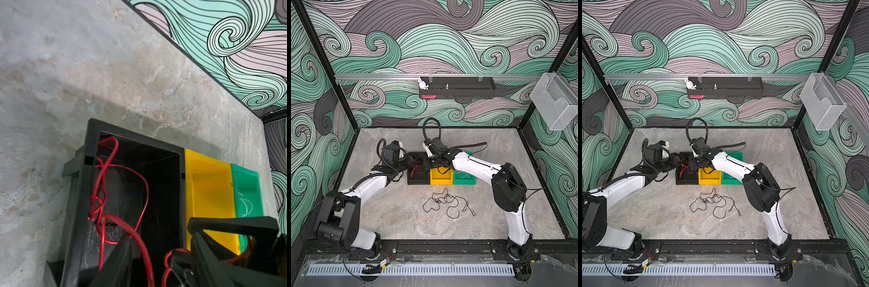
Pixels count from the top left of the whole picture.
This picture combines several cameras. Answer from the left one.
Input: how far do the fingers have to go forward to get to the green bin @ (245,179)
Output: Counting only the direction the gripper points, the green bin @ (245,179) is ahead of the jaw tips by 22.4 centimeters.
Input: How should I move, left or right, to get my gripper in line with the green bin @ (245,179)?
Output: With respect to the fingers, the green bin @ (245,179) is located on the right.
